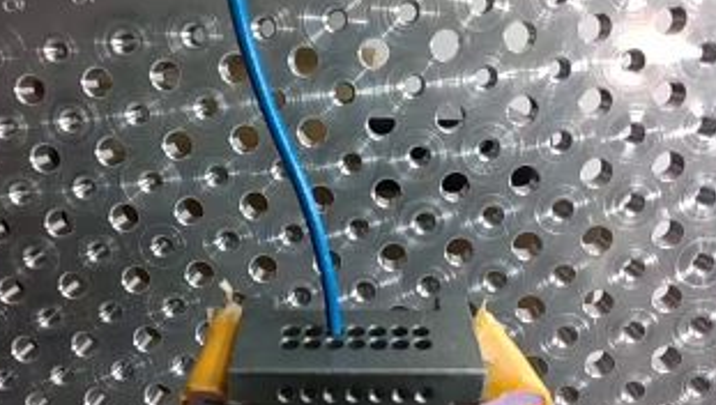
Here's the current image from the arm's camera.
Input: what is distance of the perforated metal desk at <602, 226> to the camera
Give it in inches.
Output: 8.1in
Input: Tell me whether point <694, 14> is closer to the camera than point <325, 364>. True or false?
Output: false
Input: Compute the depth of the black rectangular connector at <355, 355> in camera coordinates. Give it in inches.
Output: 4.5in
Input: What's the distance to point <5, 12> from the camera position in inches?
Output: 7.8in
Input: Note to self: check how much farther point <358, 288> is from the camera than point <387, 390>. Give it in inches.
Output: 4.1in
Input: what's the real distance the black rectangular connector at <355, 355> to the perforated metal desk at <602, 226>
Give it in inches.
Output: 4.7in
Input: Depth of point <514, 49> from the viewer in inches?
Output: 7.7in
